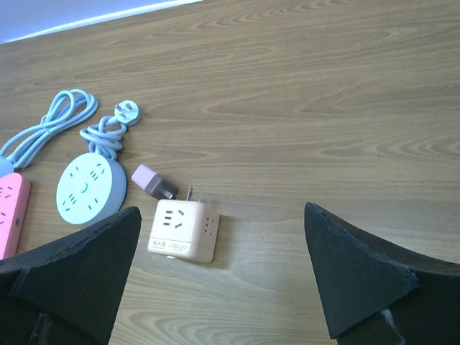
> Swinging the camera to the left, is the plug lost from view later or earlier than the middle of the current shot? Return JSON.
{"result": "later"}
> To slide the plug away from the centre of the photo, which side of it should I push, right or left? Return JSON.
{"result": "right"}
